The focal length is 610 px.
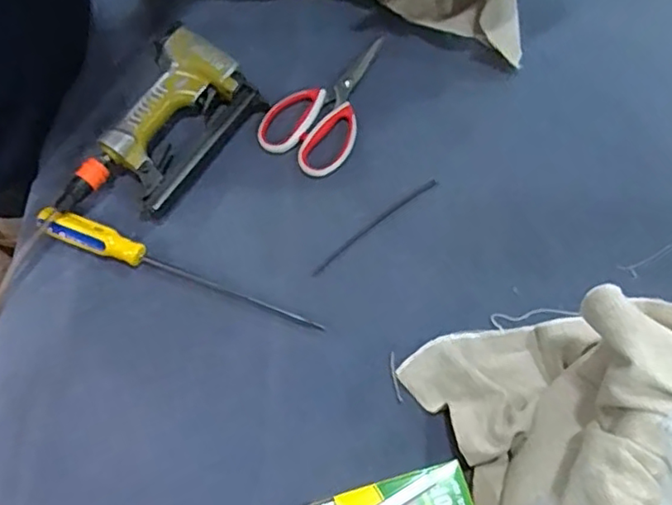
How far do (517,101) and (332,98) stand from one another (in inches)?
8.01

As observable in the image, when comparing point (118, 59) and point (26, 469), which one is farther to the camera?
point (118, 59)

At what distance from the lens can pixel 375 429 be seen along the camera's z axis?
1.817 ft

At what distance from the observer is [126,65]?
701mm

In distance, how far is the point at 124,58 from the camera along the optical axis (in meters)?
0.70

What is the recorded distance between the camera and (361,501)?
502mm

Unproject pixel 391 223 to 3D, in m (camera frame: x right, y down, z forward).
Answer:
(0.057, -0.030, 0.631)

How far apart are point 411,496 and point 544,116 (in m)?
0.42

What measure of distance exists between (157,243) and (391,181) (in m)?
0.25

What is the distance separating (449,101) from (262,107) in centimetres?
20.4

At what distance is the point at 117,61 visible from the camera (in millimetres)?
705

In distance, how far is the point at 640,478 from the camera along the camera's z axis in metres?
0.40

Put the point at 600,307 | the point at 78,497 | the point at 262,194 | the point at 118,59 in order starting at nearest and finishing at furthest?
the point at 600,307, the point at 78,497, the point at 262,194, the point at 118,59

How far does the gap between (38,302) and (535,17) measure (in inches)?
24.02

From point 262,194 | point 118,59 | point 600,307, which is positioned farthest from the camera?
point 118,59

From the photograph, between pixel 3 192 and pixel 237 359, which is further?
pixel 3 192

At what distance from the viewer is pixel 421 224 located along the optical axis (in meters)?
0.63

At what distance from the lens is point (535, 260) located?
613mm

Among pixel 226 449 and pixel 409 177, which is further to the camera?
pixel 409 177

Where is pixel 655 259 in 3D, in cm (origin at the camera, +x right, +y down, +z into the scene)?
(31.7, 0.7, 60.9)

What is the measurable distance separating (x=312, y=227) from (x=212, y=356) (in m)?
0.16

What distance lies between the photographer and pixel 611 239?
62.2 cm

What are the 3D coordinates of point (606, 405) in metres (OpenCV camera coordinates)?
(0.197, 0.111, 0.444)
